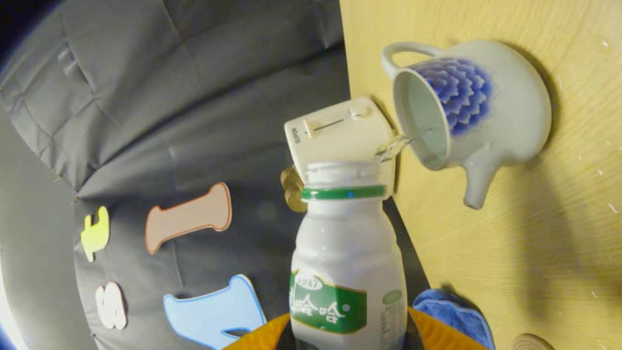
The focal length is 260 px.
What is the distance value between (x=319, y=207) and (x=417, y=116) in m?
0.104

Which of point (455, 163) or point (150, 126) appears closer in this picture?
point (455, 163)

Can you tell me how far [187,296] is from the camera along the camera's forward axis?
522mm

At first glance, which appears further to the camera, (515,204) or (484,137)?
(515,204)

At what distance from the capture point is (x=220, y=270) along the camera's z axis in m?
0.545

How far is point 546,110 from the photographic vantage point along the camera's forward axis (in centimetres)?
9.7

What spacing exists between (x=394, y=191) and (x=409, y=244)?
0.138 meters

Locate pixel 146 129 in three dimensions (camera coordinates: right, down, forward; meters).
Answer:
(-0.587, -0.196, 0.770)

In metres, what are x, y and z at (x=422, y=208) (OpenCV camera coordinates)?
(0.188, 0.063, 0.408)

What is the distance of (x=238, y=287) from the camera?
50.7 centimetres

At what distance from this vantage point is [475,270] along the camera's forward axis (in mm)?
267

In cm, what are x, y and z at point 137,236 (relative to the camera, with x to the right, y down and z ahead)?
(-54.9, 19.3, 65.6)

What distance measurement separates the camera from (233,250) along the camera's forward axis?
1.868ft

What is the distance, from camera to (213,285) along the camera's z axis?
527 mm

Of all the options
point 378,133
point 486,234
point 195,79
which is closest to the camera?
point 486,234

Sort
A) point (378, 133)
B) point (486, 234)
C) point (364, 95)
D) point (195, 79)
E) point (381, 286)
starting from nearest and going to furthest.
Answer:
point (381, 286) → point (486, 234) → point (378, 133) → point (364, 95) → point (195, 79)

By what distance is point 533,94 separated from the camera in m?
0.097

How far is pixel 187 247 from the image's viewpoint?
0.598 meters

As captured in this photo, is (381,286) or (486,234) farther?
(486,234)

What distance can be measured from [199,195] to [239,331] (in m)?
0.423

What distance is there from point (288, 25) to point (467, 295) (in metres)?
0.815

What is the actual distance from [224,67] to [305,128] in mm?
472

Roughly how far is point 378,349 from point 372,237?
5.9 cm
